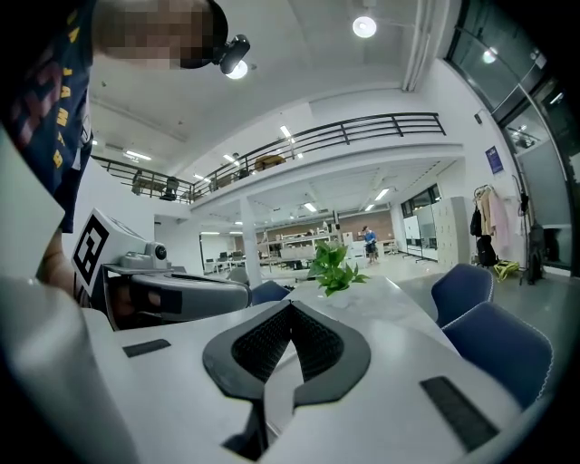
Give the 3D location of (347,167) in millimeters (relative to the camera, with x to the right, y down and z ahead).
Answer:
(1123, -1319, 2459)

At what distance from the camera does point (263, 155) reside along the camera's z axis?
3.414m

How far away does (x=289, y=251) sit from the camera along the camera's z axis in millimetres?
3004

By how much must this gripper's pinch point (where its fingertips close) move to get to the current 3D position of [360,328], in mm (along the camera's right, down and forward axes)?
(250, 283, 288)

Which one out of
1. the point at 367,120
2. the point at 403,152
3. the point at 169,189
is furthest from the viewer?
the point at 169,189

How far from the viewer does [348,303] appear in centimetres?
58.1

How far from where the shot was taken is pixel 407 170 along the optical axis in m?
2.988

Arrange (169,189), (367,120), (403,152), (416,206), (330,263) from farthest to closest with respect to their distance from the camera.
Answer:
(416,206)
(169,189)
(367,120)
(403,152)
(330,263)

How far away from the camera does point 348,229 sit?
634.7cm

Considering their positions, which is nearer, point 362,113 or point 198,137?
point 362,113

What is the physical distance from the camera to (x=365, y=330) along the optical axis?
0.378m

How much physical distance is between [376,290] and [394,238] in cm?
676.6

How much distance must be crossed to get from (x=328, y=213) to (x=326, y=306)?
2.258m

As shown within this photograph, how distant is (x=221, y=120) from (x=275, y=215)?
12.047 feet

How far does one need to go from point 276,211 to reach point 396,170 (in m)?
3.453

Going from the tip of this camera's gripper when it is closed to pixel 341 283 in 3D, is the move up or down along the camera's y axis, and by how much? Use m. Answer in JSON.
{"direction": "down", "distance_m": 0.171}

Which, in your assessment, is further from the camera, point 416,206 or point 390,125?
point 416,206

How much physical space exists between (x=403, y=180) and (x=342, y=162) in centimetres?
294.3

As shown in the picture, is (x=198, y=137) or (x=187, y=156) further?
(x=187, y=156)

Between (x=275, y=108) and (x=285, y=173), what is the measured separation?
7.901 ft

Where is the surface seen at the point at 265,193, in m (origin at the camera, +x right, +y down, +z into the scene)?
(-0.630, -0.997, 3.314)

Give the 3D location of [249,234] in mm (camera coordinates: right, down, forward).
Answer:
(-1007, 24, 3236)

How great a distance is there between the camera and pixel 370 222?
19.583 feet

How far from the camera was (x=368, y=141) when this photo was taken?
2.236m

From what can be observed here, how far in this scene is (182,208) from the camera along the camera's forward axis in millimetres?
3736

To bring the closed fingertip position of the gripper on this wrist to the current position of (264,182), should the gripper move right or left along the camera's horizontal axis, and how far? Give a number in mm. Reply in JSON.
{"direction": "left", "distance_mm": 622}

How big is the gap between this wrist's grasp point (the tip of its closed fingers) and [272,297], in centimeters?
82.4
